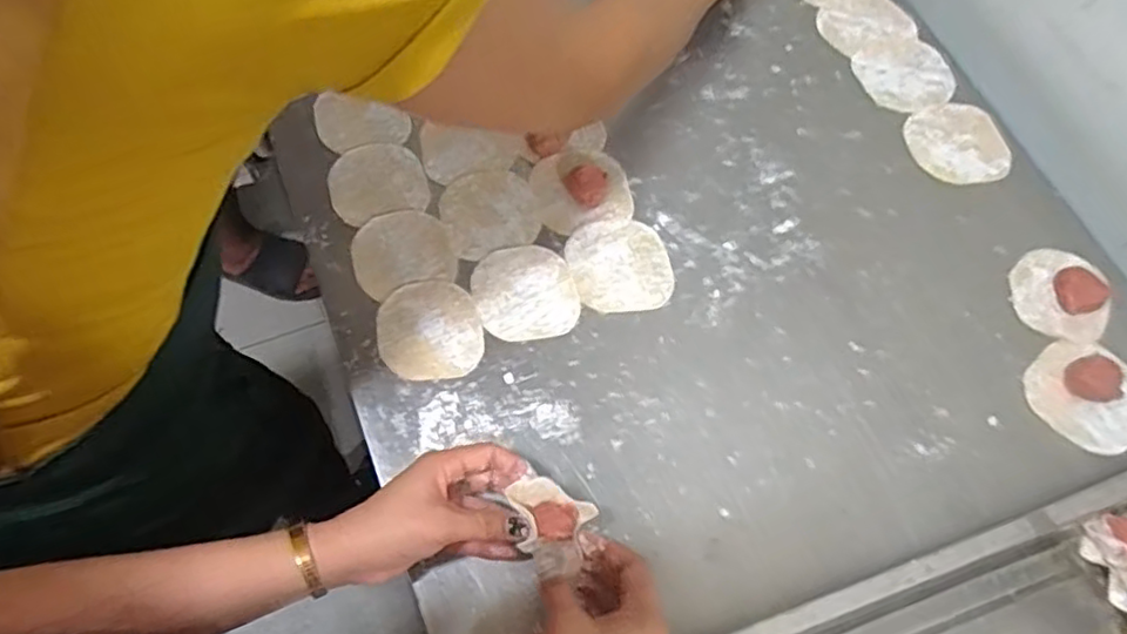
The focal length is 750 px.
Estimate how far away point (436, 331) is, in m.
0.58
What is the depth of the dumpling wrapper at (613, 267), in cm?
60.7
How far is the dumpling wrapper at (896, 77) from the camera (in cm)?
67.6
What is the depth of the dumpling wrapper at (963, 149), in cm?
64.5
